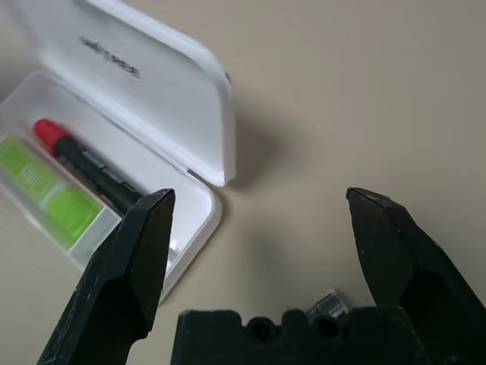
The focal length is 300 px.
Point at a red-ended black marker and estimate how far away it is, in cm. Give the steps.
Position in the image: (63, 146)
Edges: (77, 173), (94, 152)
Size in the image = sqrt((94 - 77)^2 + (173 - 152)^2) = 27 px
Physical size: about 1.8 cm
Depth = focal length * physical size / size in the image = 300 * 1.8 / 27 = 20.0 cm
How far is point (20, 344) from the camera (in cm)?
18.7
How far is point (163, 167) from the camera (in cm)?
20.2
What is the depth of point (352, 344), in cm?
5.6
